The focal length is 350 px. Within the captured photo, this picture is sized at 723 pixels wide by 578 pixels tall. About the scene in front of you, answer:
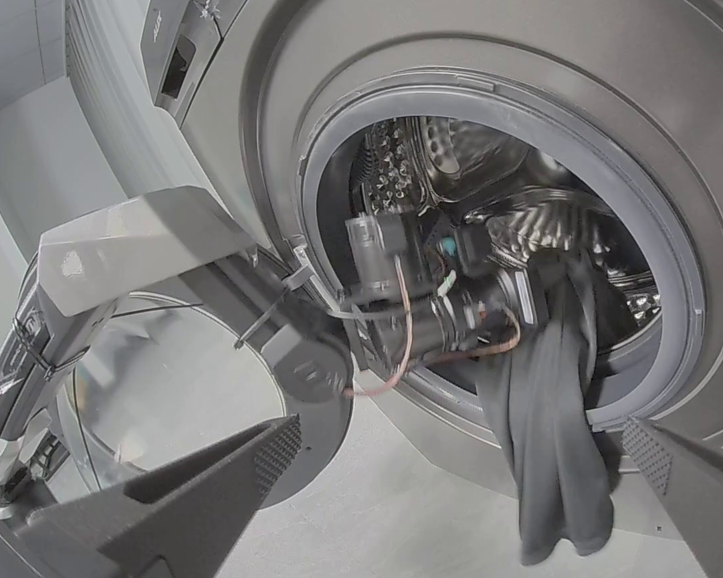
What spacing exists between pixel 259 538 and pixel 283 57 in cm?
96.6

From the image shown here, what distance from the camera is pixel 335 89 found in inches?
7.87

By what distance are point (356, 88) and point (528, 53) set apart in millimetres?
103

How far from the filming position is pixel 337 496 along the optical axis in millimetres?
761

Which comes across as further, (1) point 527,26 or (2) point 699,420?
(2) point 699,420

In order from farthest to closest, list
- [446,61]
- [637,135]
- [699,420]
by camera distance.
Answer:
[699,420], [446,61], [637,135]

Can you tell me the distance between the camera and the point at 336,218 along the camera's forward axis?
0.332 meters

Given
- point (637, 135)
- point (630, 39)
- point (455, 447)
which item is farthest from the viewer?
point (455, 447)

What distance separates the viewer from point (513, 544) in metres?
0.467

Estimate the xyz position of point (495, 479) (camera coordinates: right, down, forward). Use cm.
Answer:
(19.7, 31.1, 49.7)

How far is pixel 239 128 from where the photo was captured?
0.292 meters

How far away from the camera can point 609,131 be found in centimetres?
10.8

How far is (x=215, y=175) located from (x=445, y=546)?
67.1cm

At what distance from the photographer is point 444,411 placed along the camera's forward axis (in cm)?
41.4

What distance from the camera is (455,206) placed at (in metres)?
0.583

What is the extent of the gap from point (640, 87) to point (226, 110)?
1.021 feet

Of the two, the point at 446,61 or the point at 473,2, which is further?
the point at 446,61

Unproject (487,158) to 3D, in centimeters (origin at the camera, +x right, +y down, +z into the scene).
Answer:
(18.3, -19.5, 47.0)

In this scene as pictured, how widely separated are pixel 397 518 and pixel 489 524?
18.8 centimetres

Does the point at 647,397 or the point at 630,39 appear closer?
the point at 630,39

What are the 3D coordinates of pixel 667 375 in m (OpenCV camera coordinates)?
(0.183, 0.061, 0.160)

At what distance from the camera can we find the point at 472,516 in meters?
0.549

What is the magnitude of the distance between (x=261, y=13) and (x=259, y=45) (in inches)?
1.03
